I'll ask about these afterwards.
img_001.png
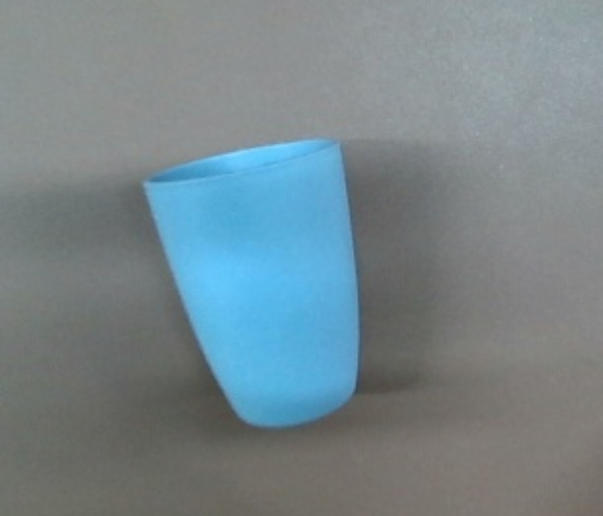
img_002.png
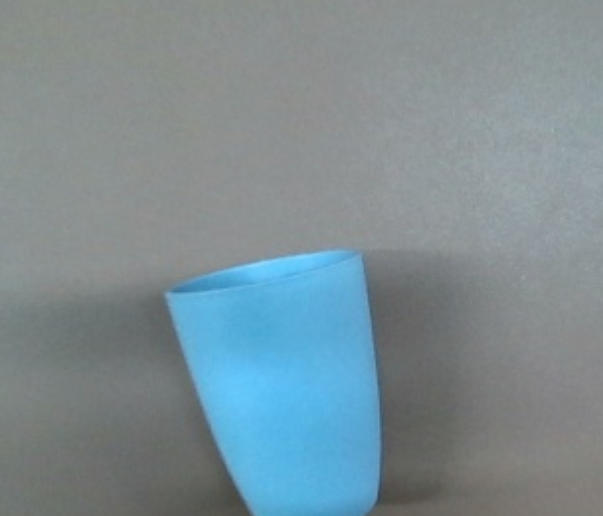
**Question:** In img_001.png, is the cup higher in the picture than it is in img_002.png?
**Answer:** Yes.

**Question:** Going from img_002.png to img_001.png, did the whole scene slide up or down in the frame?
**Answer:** Up.

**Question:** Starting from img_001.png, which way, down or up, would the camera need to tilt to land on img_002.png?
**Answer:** Up.

